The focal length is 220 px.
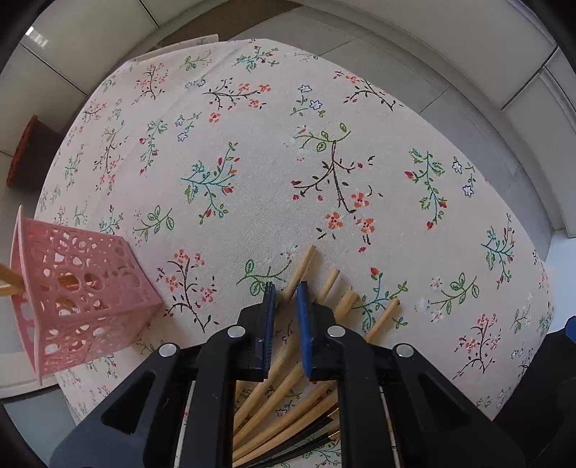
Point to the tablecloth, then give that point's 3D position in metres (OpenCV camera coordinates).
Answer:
(252,162), at (-0.023, -0.047, 0.137)

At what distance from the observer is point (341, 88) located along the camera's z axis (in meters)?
0.136

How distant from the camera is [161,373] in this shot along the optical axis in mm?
50

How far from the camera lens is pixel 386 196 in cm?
12.4

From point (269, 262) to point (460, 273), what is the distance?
12.6 centimetres

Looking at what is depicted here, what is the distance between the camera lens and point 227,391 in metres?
0.048

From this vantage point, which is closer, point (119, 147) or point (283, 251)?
point (283, 251)

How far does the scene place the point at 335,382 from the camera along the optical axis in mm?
114

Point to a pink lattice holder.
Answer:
(79,295)

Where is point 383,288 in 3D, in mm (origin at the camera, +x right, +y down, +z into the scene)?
(56, 31, 119)

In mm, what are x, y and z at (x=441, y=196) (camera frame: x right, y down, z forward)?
(101, -26, 119)

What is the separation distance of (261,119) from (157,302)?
5.76 inches

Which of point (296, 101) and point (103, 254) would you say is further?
point (296, 101)

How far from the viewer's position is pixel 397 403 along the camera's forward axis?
0.049 m

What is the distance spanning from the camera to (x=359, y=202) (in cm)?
12.6

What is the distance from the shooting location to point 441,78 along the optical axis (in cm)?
39.2

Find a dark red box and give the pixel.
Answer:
(25, 151)

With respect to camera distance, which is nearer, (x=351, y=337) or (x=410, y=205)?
(x=351, y=337)

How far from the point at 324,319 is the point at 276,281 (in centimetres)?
4.6

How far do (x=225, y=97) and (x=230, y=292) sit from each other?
14.7 cm
